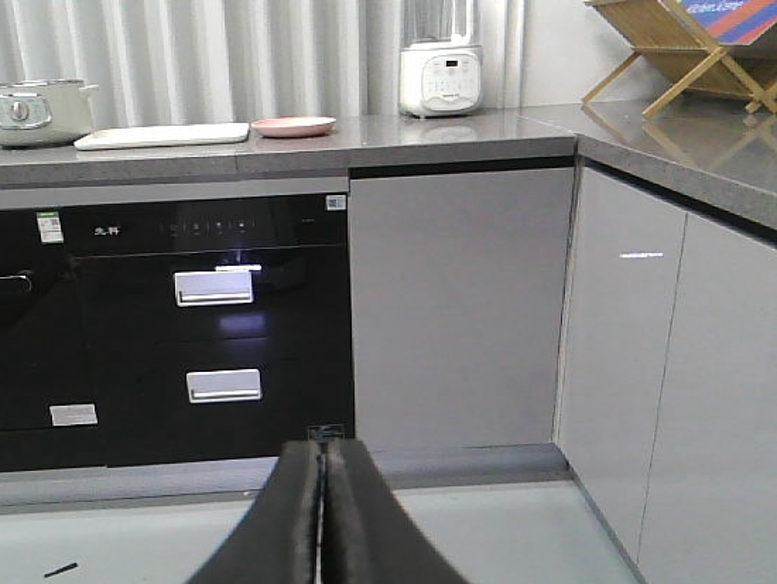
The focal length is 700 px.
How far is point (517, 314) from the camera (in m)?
1.542
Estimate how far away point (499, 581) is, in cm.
139.3
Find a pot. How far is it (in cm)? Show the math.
Position in the image: (31, 112)
Edges: (29, 81), (32, 144)
Size in the image = √((32 − 29)² + (144 − 81)²) = 63 px
Real size ≈ 13.3 cm
Distance = focal length × real size / size in the image = 700 × 13.3 / 63 = 147.8 cm
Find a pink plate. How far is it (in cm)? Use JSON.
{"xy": [307, 126], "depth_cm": 156.3}
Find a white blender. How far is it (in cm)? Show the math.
Position in the image: (440, 55)
Edges: (400, 58), (481, 58)
Size in the image = 481 − 400 = 81 px
Real size ≈ 19.8 cm
Distance = focal length × real size / size in the image = 700 × 19.8 / 81 = 171.1 cm
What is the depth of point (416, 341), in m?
1.542
